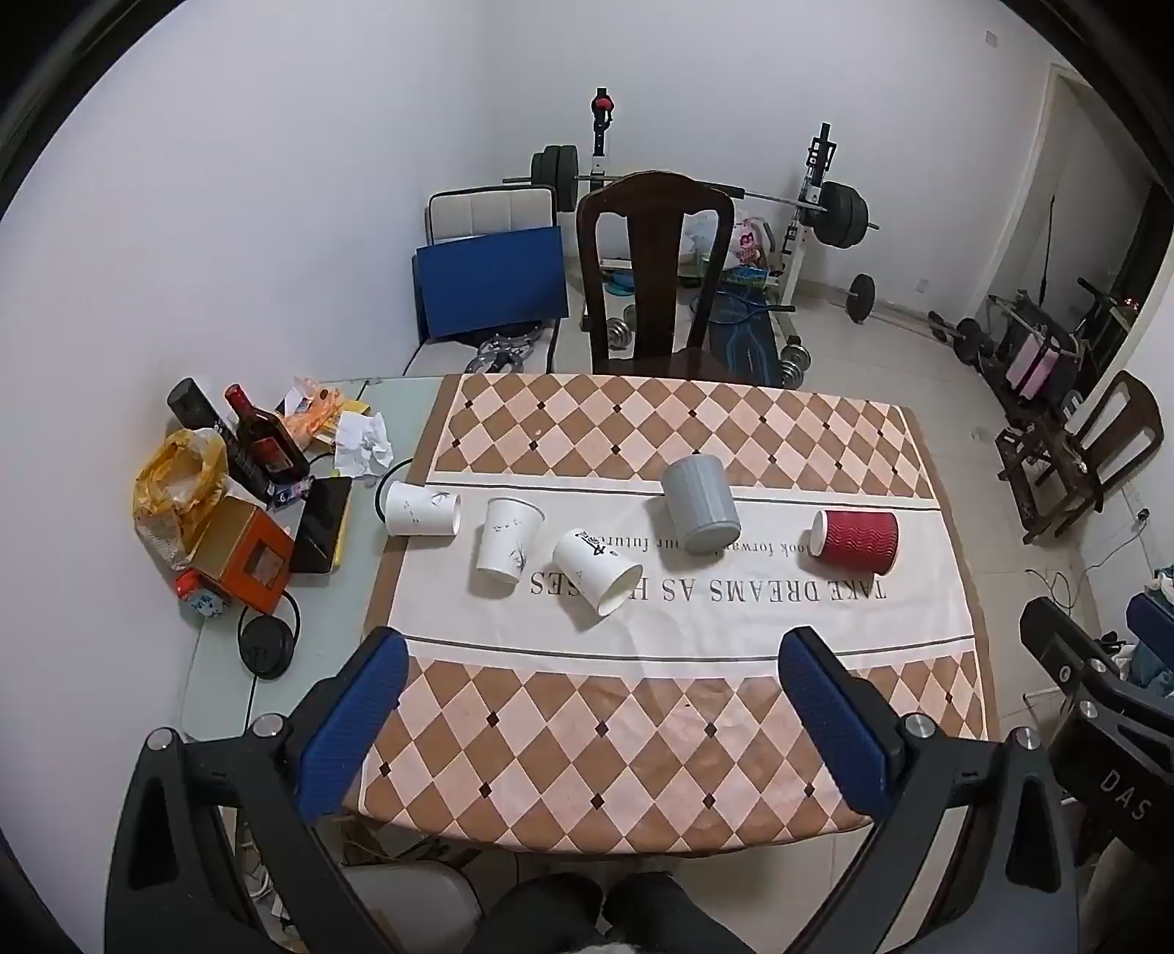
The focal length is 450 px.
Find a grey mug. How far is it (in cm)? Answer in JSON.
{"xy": [699, 512], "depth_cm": 53.7}
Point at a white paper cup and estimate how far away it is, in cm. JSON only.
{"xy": [423, 508], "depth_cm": 55.6}
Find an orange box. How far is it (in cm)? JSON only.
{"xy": [239, 551], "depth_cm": 44.8}
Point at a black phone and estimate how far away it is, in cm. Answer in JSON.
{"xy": [321, 525], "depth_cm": 58.0}
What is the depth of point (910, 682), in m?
0.457
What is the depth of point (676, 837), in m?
0.379
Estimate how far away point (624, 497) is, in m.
0.632
